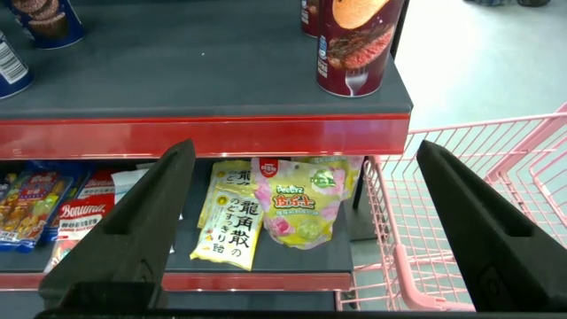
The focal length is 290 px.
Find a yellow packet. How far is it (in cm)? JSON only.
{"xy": [227, 243], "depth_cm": 60.5}
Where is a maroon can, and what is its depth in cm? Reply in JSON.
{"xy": [359, 21], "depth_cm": 22.7}
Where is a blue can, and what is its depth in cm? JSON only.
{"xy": [48, 20], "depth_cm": 35.4}
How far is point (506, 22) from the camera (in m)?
2.419
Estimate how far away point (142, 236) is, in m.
0.079
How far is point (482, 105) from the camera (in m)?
1.763
